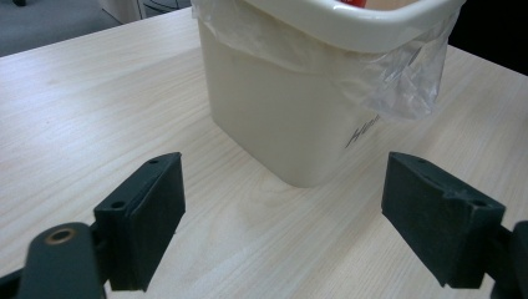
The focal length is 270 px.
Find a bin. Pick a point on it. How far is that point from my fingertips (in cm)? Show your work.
Where the fingertips would meet: at (287, 167), depth ~ 11.4 cm
Bin: at (319, 65), depth ~ 14.0 cm
Ahead = object depth - fingertip depth = 14.0 - 11.4 = 2.6 cm
Right of the fingertips ~ 1.9 cm
Down from the fingertips ~ -5.1 cm
Straight-line distance = sqrt(ahead**2 + right**2 + down**2) = sqrt(2.6**2 + 1.9**2 + (-5.1)**2) = 6.0 cm
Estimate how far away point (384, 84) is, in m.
0.150
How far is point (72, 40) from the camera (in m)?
0.353
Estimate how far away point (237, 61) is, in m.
0.191
